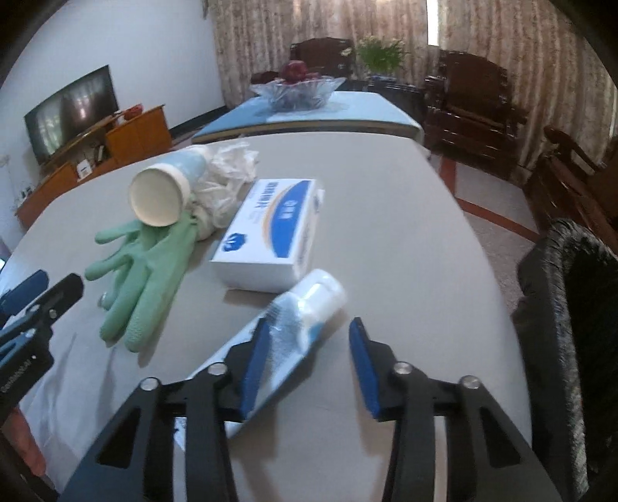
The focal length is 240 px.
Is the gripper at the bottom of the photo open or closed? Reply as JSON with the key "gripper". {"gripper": "open"}
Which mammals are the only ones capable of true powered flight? Bats
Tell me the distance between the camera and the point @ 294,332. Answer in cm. 11.7 centimeters.
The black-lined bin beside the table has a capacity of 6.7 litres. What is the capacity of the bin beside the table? The bin holds 6.7 litres.
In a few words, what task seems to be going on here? Picking up items from a table
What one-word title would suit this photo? Tabletop
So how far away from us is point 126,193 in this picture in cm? 32.6 centimeters.
